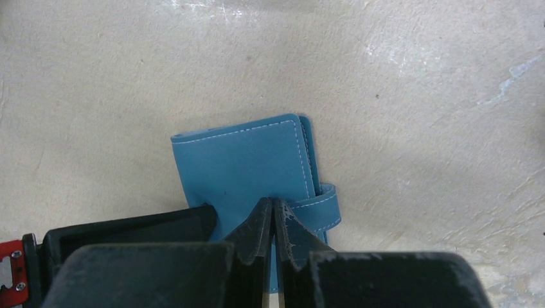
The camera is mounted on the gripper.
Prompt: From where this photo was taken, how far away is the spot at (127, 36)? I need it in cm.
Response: 15.0 centimeters.

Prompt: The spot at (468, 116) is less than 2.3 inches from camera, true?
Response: No.

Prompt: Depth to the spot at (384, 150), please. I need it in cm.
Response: 15.0 centimeters.

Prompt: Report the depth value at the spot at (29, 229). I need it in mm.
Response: 216 millimeters.

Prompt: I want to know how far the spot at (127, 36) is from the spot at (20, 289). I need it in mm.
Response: 125 millimeters.

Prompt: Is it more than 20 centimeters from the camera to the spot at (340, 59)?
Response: No.

